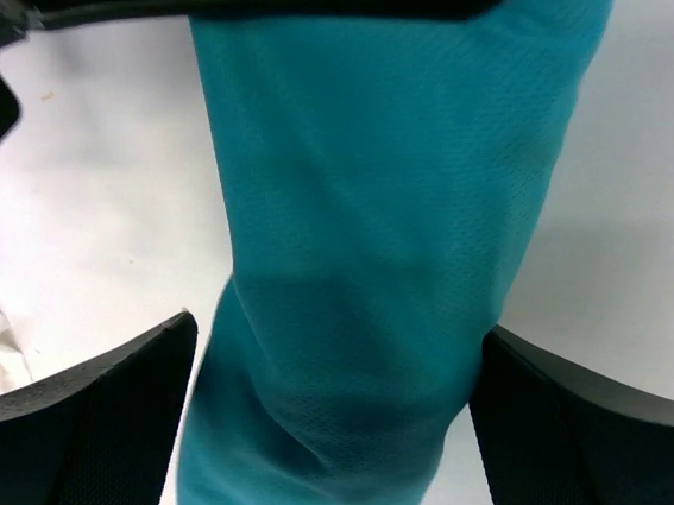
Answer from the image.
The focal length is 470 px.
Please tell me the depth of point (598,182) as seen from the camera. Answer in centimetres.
11.2 cm.

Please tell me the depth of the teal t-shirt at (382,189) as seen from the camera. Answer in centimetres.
9.0 cm.

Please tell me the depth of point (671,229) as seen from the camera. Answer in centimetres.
10.9 cm.

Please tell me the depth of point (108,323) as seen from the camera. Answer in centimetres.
28.7 cm.

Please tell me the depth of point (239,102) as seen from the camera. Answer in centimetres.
8.8 cm.

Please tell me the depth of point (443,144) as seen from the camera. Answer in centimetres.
8.5 cm.

